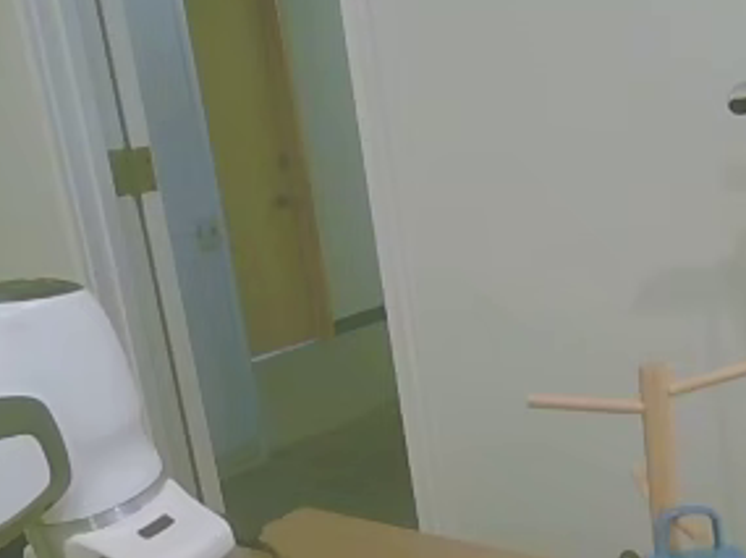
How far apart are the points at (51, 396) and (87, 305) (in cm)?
5.6
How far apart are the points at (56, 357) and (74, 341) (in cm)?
1.3
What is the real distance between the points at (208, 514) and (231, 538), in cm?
2.1
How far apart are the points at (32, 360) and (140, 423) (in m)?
0.080
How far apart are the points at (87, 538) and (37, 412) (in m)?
0.088
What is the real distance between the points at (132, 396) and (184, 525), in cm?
8.1
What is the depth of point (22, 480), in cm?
53.4
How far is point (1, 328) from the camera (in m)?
0.545
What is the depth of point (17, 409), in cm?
53.5
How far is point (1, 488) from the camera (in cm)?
52.7
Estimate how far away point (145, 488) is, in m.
0.612
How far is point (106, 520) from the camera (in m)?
0.594
